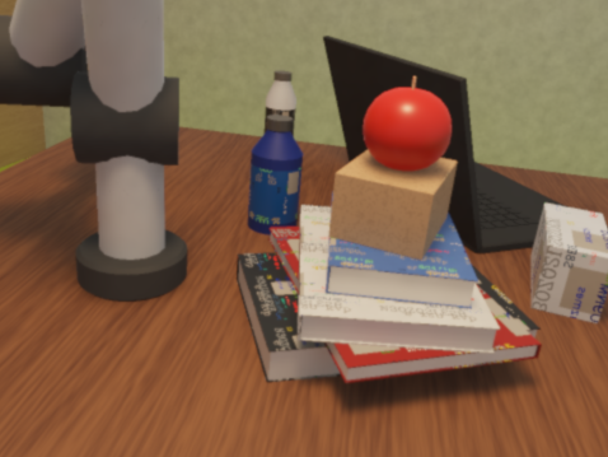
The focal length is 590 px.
What's the z-distance of the box at pixel 391,205 from the camera, in centimetres? Answer in JSON. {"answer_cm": 47.0}
what is distance of the bottle at pixel 275,177 to the camera
Answer in centimetres. Answer in JSON. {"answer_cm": 68.6}
Say the depth of the spot at pixel 69,362. Answer in centimetres. Answer in JSON. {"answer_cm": 46.7}
